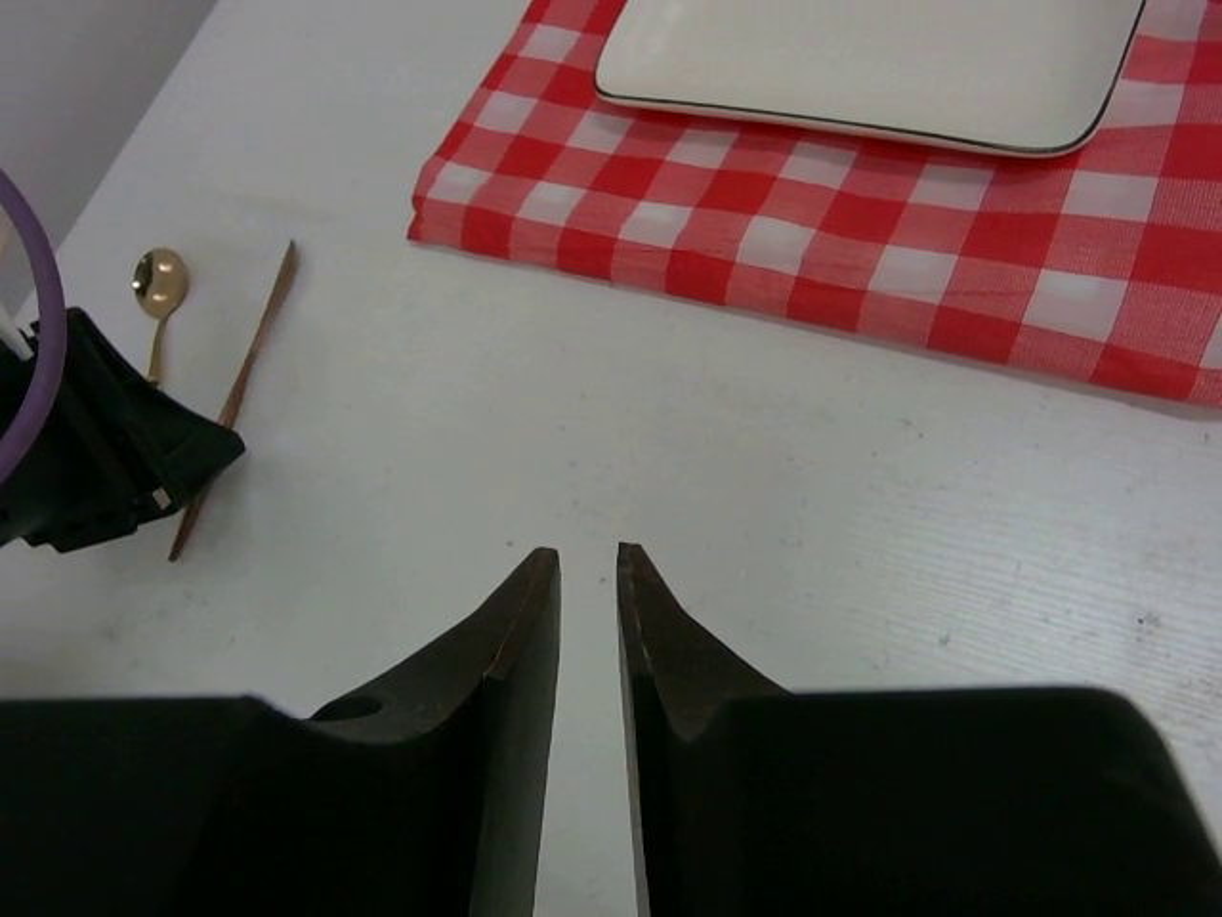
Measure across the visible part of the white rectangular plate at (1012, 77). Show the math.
Actual size ≈ 24.8 cm
Edge pixels: (596, 78), (1117, 78)
Apparent size = 1117 - 596 = 521 px
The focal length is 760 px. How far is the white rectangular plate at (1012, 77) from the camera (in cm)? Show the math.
Depth = focal length · actual size / apparent size = 760 · 24.8 / 521 = 36.2 cm
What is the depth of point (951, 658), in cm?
29.4
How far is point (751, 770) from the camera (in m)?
0.031
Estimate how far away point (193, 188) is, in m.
0.543
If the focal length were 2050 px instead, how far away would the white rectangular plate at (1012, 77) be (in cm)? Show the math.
Depth = focal length · actual size / apparent size = 2050 · 24.8 / 521 = 97.6 cm
